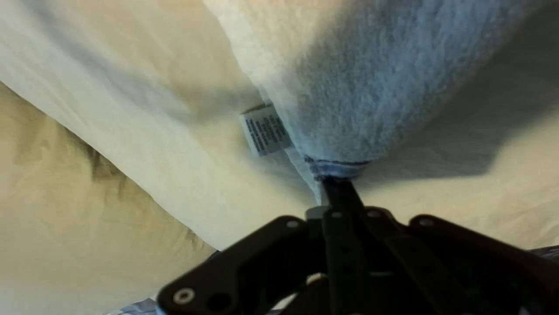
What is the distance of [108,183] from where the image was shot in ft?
1.067

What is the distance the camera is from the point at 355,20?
0.116m

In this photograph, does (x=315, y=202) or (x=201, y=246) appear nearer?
(x=315, y=202)

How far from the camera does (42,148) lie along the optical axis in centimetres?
28.2

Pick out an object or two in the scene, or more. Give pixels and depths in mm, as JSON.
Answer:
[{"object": "printed white tag", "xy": [265, 130], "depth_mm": 167}, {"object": "towel", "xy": [370, 100], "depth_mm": 133}, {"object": "pillow", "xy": [183, 145], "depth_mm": 211}]

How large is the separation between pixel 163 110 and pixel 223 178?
0.066 m

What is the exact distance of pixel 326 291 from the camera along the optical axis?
3.46 inches

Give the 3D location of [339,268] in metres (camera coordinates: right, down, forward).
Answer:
(0.016, 0.030, 0.089)

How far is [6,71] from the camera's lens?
0.678ft

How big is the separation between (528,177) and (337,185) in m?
0.117

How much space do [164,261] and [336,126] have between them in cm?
34.7

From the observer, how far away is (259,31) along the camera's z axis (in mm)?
123

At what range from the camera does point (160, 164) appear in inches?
9.55

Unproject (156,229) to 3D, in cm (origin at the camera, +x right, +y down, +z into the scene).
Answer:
(-14.6, 8.1, 37.3)

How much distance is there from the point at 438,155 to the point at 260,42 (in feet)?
0.388

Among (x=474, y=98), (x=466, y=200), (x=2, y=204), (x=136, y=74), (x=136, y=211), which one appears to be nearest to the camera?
(x=474, y=98)

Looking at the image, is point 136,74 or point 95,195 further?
point 95,195

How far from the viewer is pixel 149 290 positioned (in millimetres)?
430
